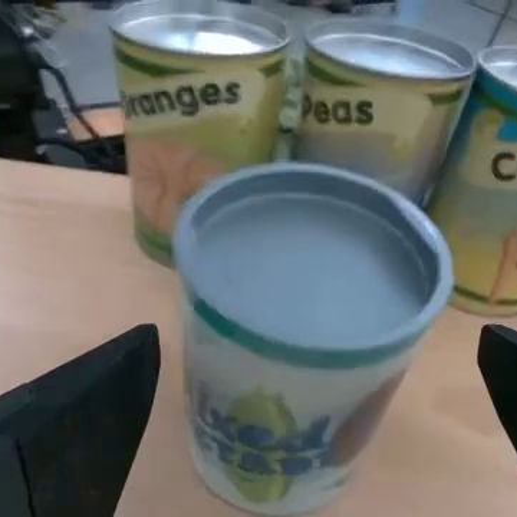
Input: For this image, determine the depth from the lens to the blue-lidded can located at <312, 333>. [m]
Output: It's about 0.090 m away.
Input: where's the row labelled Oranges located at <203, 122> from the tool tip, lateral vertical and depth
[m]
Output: Roughly 0.039 m left, 0.044 m up and 0.076 m forward.
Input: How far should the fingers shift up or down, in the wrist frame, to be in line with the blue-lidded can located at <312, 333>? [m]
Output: That's 0.011 m up, gripper frame.
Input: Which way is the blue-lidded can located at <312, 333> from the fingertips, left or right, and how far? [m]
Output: Something like 0.005 m left.
